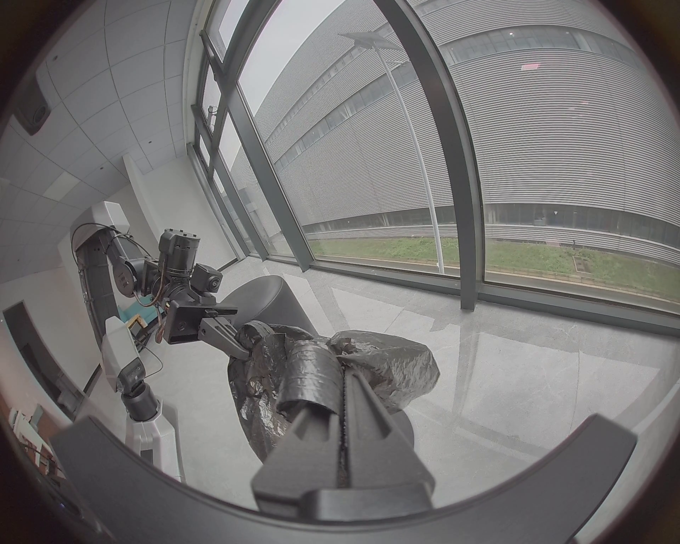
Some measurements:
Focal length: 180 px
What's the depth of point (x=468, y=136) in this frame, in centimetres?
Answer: roughly 45.9cm
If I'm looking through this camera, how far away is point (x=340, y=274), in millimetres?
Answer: roughly 1485mm
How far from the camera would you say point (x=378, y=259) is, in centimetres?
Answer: roughly 118.2cm
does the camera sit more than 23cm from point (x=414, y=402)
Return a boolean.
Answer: true
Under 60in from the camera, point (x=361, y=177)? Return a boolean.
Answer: true
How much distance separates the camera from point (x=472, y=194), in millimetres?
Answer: roughly 504mm
